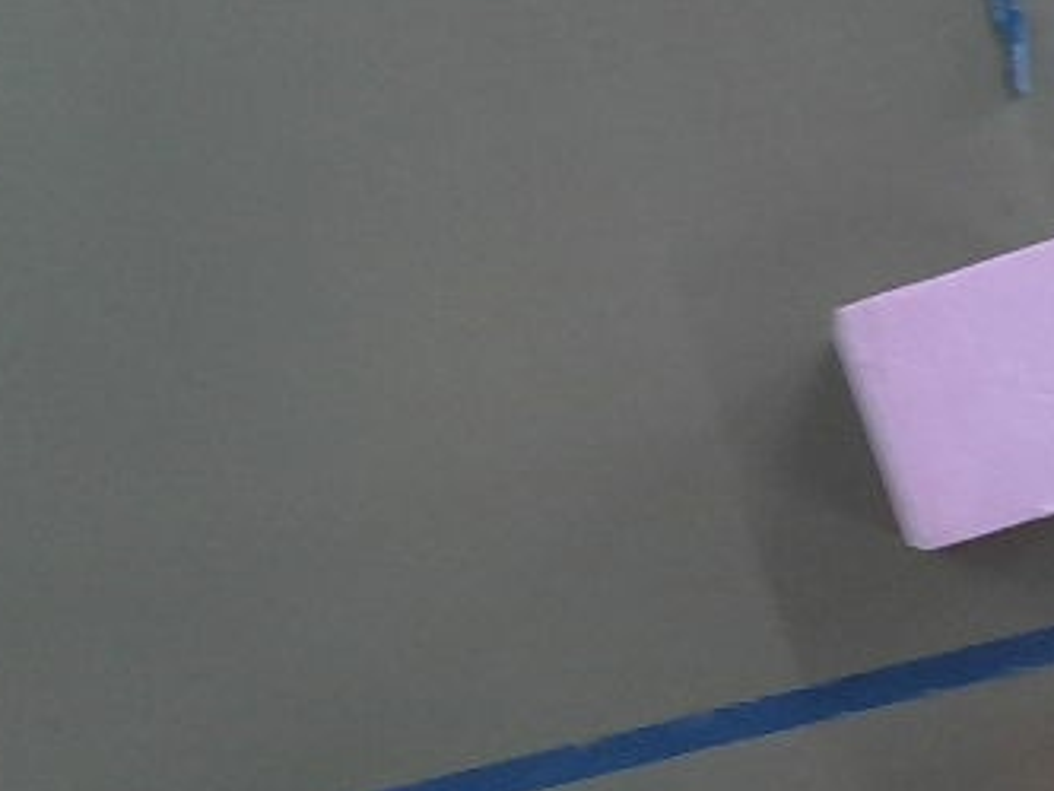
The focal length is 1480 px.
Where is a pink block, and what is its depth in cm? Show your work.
Location: (1007, 398)
Opposite edges: (964, 270), (1047, 517)
Apparent span = √((1047 − 964)² + (517 − 270)²) = 261 px
Physical span ≈ 6.0 cm
Distance from the camera = focal length × physical span / apparent span = 1480 × 6.0 / 261 = 34.0 cm
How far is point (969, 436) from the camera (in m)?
0.338
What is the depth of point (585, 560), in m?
0.399
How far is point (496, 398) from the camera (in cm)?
40.7
